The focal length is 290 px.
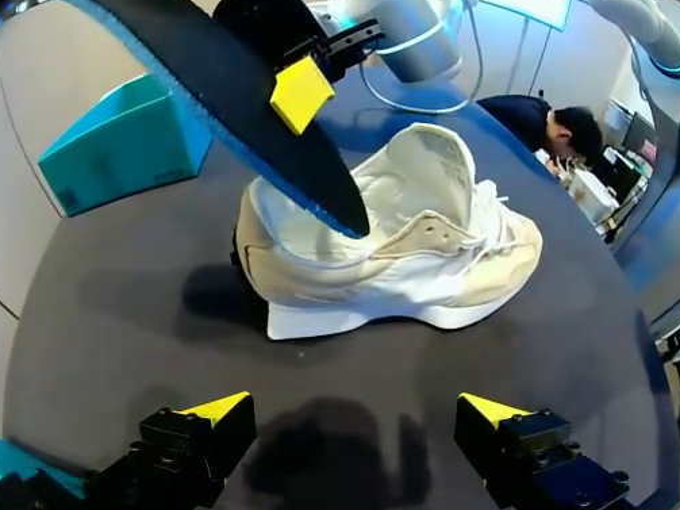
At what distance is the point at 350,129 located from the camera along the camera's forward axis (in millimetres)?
479

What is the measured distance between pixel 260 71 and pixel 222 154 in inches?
14.10

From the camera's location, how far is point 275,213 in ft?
0.598

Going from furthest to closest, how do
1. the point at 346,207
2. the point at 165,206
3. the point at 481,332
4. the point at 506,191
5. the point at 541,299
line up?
the point at 506,191
the point at 165,206
the point at 541,299
the point at 481,332
the point at 346,207

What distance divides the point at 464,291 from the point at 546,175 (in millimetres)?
427

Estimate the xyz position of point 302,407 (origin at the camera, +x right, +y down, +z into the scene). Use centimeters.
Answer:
(-3.0, 11.4, 19.3)

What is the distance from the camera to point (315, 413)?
190 millimetres

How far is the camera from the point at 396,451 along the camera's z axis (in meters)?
0.171

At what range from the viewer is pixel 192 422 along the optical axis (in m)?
0.061

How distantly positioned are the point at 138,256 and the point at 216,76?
301mm

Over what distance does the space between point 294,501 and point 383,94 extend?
0.765 metres

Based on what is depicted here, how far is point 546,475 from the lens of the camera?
1.64 inches

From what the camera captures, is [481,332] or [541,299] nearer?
[481,332]

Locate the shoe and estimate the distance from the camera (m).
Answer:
(400, 248), 0.174 m

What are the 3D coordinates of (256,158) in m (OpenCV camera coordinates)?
(-0.025, -0.029, 0.081)

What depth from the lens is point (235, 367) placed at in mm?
212

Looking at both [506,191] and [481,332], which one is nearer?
[481,332]

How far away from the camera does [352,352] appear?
0.223 m

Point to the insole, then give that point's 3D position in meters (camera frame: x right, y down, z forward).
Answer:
(199, 68), at (-0.045, -0.060, 0.068)
